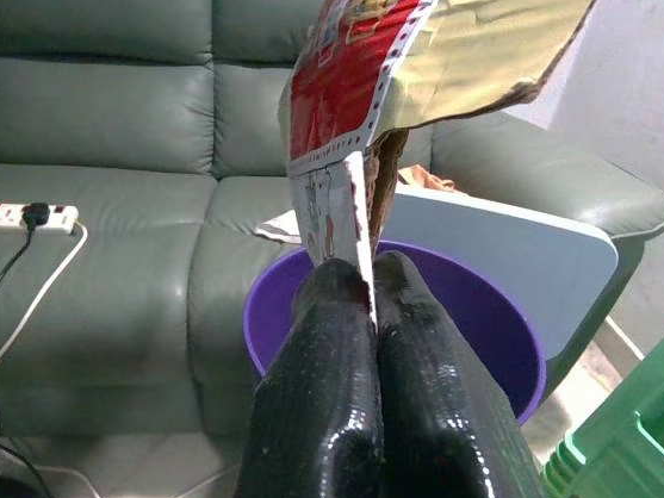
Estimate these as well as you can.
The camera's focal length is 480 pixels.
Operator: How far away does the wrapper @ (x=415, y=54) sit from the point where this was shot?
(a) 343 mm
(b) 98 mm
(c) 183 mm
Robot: b
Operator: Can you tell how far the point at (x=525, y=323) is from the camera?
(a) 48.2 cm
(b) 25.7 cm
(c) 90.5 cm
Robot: a
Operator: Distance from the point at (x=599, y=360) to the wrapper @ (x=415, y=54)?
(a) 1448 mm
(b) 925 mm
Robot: a
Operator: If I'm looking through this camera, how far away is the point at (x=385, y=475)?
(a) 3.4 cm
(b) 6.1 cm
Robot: b
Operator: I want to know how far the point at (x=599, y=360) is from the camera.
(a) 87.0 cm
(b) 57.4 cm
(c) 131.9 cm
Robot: c
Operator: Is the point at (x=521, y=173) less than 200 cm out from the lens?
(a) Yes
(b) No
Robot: a
